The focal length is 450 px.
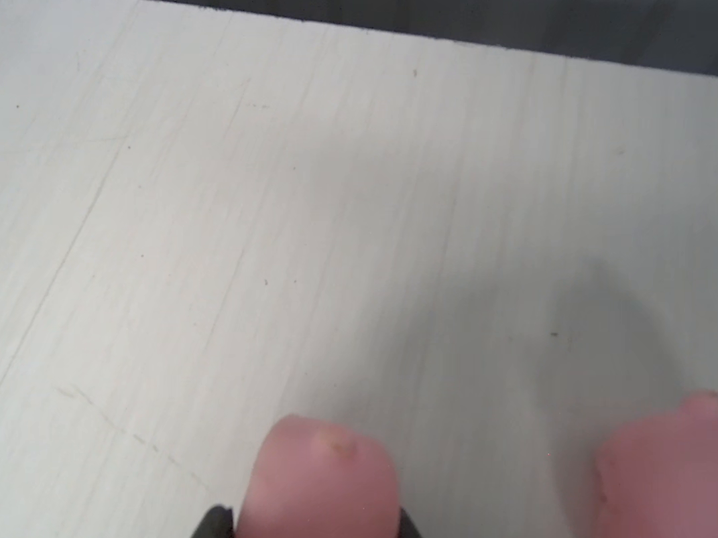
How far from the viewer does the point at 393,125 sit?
0.486ft

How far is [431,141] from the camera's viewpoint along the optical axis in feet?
0.477

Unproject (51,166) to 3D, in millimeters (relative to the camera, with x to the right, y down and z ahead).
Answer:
(-106, -33, 144)

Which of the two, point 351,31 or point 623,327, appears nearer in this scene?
point 623,327

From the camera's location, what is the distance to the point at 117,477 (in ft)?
0.355

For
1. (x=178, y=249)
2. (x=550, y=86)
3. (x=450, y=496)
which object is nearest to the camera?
(x=450, y=496)

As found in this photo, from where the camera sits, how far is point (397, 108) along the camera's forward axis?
0.495 feet

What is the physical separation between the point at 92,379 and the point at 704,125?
190 millimetres

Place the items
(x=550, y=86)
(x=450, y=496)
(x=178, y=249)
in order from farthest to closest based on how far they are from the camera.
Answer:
1. (x=550, y=86)
2. (x=178, y=249)
3. (x=450, y=496)

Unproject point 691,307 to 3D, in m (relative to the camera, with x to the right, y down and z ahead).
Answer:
(0.083, 0.009, 0.125)

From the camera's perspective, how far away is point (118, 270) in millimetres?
130

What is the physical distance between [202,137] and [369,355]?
0.291ft

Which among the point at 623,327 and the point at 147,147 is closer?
the point at 623,327

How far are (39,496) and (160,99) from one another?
122 mm

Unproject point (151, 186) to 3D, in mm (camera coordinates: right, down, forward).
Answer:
(-69, -25, 141)

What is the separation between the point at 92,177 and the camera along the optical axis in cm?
14.3

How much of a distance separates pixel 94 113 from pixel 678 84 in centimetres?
19.3

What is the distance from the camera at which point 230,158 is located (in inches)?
5.69

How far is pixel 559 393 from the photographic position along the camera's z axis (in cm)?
11.7

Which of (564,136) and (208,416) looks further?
(564,136)

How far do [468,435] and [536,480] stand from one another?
17mm

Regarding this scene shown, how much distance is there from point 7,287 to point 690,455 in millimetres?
175

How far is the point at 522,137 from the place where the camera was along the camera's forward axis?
145mm
